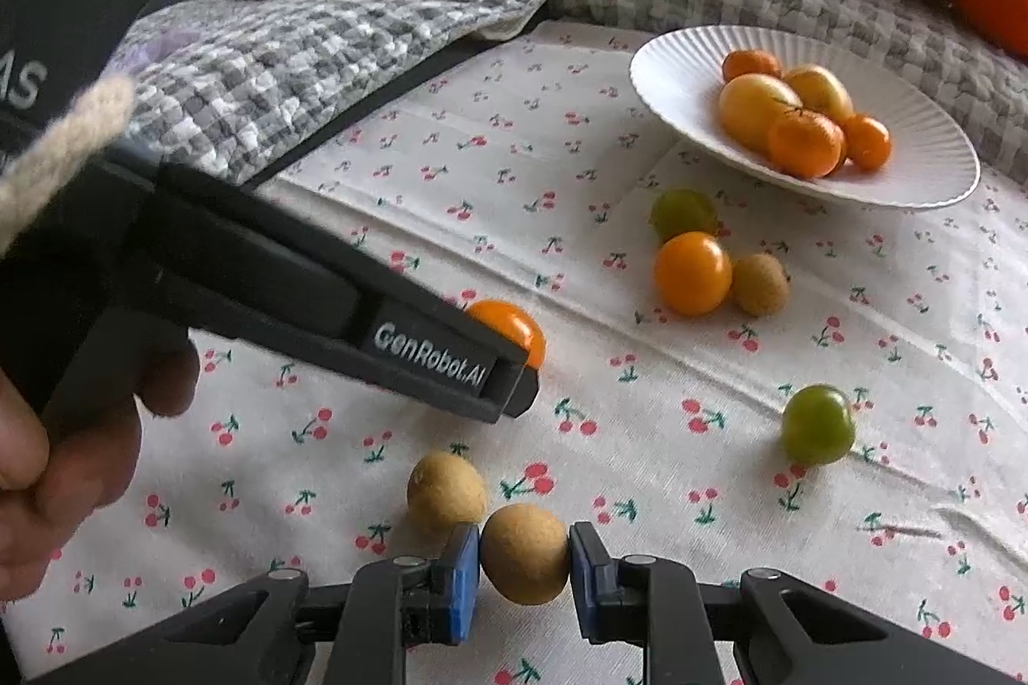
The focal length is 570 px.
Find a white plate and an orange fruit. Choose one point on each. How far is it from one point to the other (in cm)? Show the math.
White plate: pixel (932, 167), depth ≈ 23.4 cm
Orange fruit: pixel (690, 267), depth ≈ 20.9 cm
Difference across the image ≈ 18.1 cm
Depth difference = 23.4 - 20.9 = 2.5 cm
Total distance = √(difference across the image² + depth difference²) = √(18.1² + 2.5²) = 18.3 cm
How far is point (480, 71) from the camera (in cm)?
36.3
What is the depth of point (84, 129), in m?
0.051
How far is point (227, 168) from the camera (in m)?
0.283
